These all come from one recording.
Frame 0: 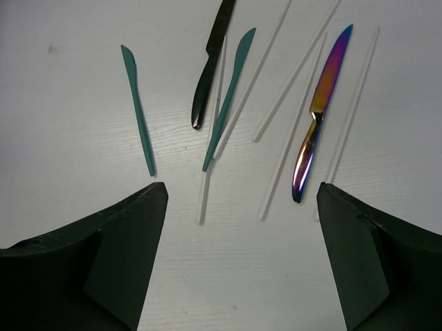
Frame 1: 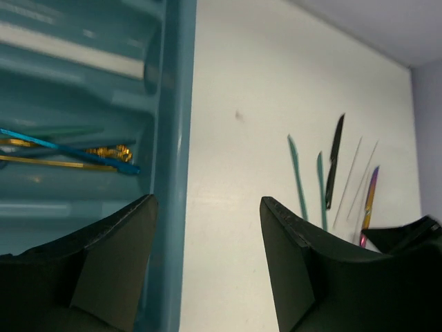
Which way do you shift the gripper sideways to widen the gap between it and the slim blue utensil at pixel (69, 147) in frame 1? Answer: right
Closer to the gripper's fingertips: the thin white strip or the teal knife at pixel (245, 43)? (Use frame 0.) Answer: the thin white strip
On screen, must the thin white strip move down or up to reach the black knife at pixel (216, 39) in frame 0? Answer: up
